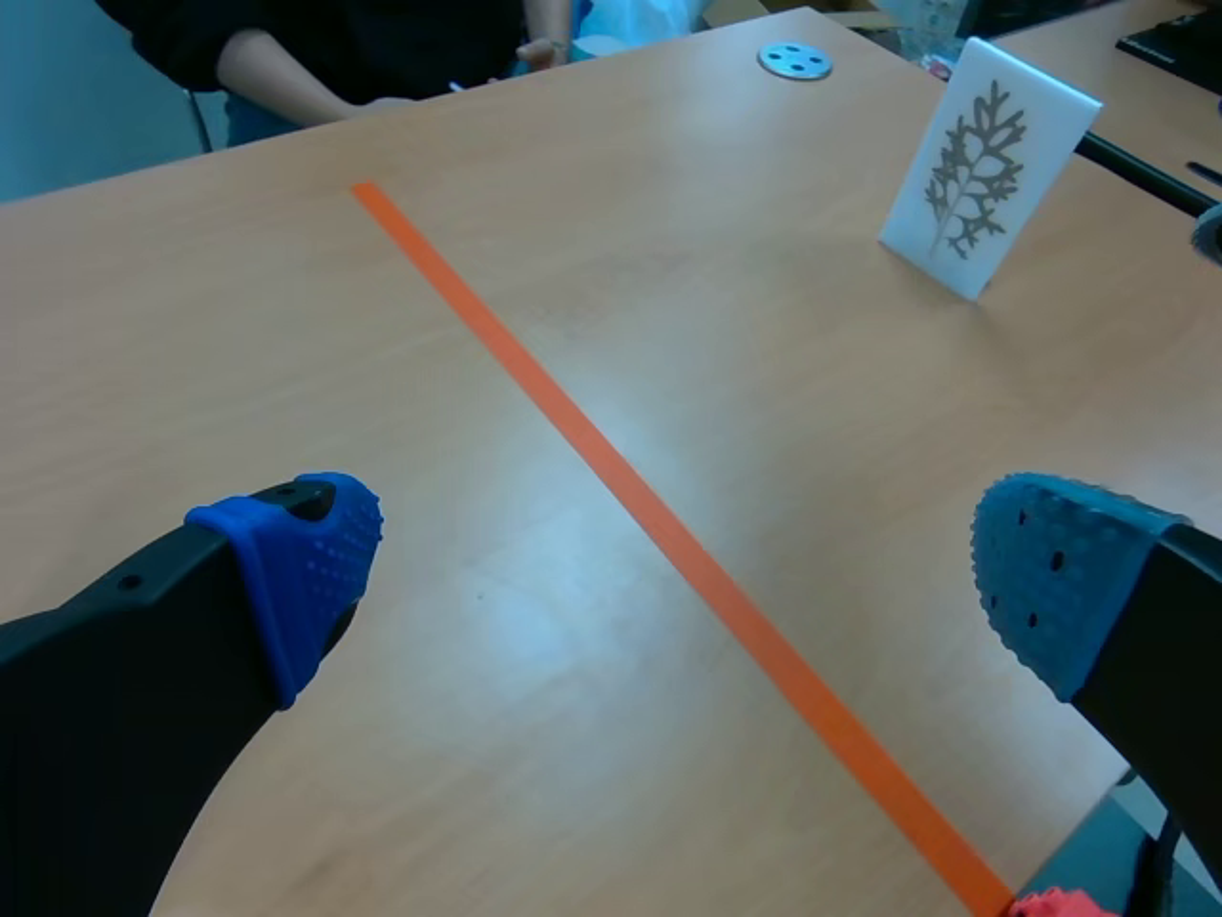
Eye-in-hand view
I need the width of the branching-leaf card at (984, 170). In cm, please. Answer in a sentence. To grasp the branching-leaf card at (984, 170), the gripper must open about 9.0 centimeters.
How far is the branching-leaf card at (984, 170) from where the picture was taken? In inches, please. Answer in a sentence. The estimated depth of the branching-leaf card at (984, 170) from the camera is 19.5 inches.
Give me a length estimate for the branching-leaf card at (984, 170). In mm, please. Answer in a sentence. In real life, the branching-leaf card at (984, 170) is about 146 millimeters long.
